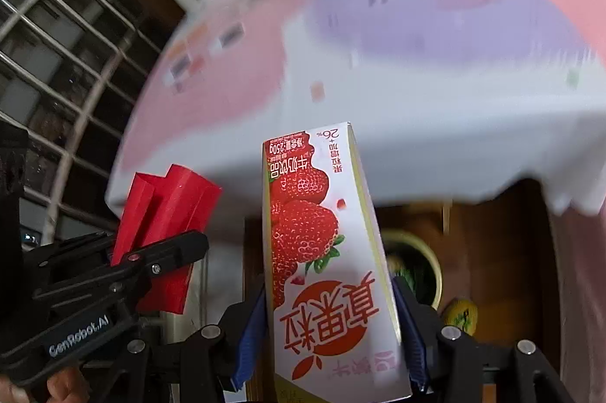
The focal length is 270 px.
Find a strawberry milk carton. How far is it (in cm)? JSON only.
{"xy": [331, 305], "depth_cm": 9.7}
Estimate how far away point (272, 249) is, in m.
0.114
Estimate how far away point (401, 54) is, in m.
0.185
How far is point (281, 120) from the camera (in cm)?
20.1
